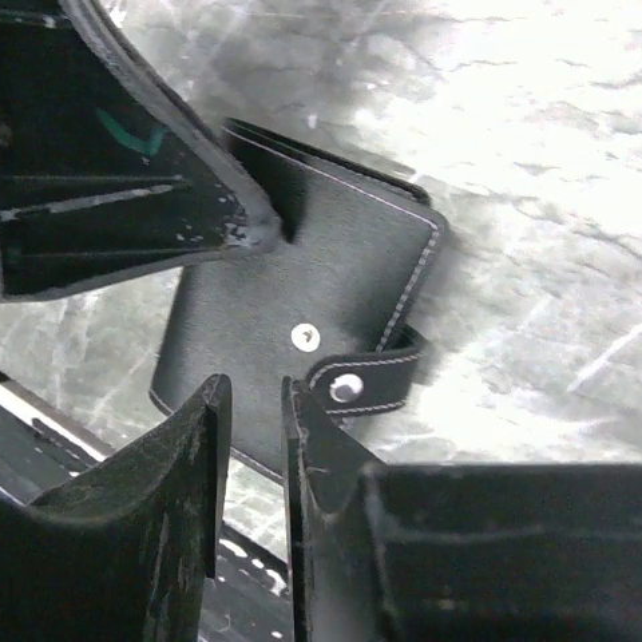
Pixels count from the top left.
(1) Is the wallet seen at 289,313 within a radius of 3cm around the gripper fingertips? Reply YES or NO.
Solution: NO
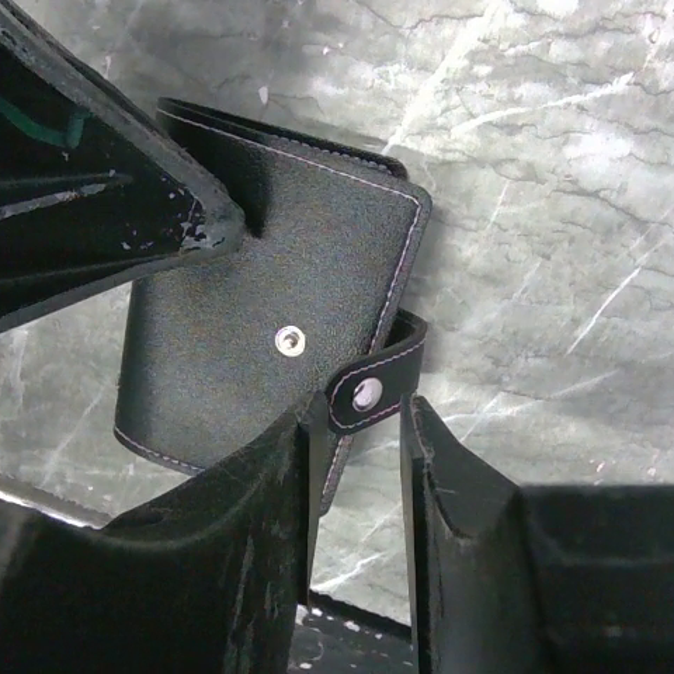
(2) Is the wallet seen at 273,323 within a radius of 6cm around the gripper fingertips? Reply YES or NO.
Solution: YES
